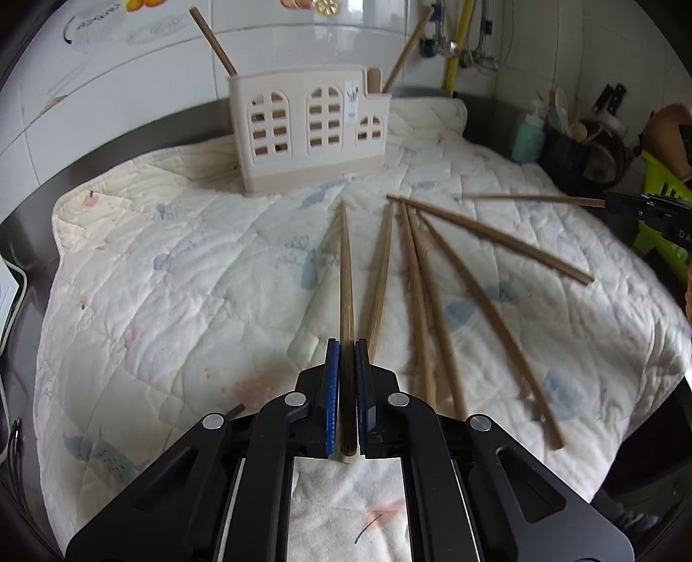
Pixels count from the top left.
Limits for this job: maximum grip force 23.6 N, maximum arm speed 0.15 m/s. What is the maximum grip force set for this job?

The maximum grip force is 23.6 N.

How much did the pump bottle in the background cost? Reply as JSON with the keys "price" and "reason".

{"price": null, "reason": "The photo does not show what the bottle cost."}

Checking: how far is the quilted white cloth at <173, 303> from the cream utensil holder at <303, 130>? Report lengths in cm.

21.4

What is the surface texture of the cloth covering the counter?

The cloth has a quilted, puckered texture with faded coloured prints scattered on it.

I'm trying to tell which is farther from the camera, the cream utensil holder at <303, 130> or pixel <331, 331>.

cream utensil holder at <303, 130>

please estimate depth for the quilted white cloth at <173, 303>
Report lengths in cm.

17.1

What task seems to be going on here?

The gripper seems to be picking up chopsticks from the cloth, probably to put them in the white holder.

Identify the one closer to the camera: pixel <136, 190> or pixel <493, 162>.

pixel <136, 190>

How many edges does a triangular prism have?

A triangular prism has nine edges.

